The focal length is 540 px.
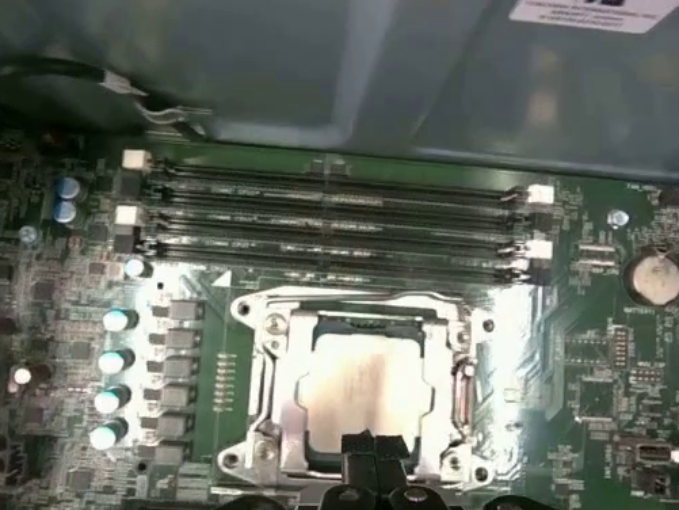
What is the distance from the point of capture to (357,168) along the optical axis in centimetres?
21.3

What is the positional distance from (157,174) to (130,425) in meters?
0.09

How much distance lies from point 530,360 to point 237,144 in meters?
0.14

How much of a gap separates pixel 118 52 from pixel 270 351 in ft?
0.37

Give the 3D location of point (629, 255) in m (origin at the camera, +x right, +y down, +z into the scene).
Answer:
(0.120, 0.000, 0.219)

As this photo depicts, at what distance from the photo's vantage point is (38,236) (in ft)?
0.67

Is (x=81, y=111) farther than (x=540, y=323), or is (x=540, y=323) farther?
(x=540, y=323)

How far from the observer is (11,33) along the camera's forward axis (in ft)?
0.46

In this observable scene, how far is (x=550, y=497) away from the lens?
208 millimetres

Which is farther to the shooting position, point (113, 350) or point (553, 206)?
point (553, 206)

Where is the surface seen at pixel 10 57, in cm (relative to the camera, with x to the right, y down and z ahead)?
(-9.3, -5.6, 15.1)

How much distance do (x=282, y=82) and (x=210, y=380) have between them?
113 millimetres

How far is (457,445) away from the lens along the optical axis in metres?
0.20

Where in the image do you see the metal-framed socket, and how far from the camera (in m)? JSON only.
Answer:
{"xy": [263, 328], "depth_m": 0.202}

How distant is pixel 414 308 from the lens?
20.8 centimetres

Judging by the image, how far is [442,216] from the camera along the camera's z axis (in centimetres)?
21.3

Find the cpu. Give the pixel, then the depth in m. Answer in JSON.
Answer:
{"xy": [362, 380], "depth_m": 0.199}

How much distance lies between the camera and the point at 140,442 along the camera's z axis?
0.20 m

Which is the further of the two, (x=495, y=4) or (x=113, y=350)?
(x=113, y=350)
